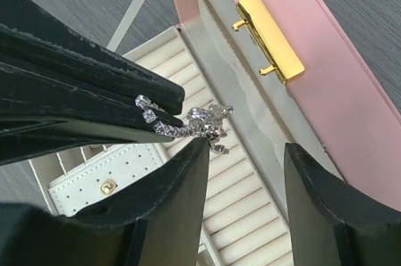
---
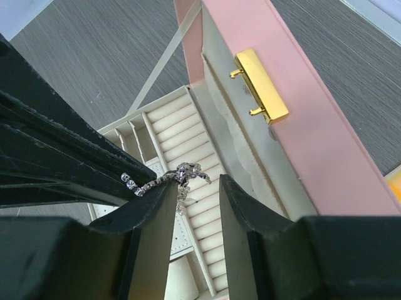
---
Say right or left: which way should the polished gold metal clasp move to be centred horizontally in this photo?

left

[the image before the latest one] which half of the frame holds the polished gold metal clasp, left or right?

right

